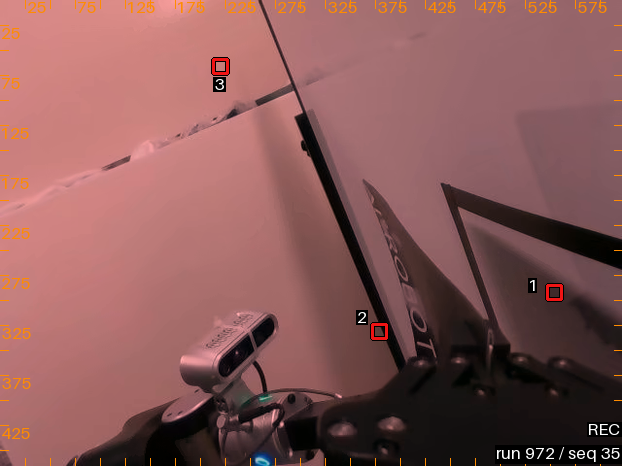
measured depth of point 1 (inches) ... 13.0
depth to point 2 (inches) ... 45.1
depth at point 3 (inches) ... 46.9
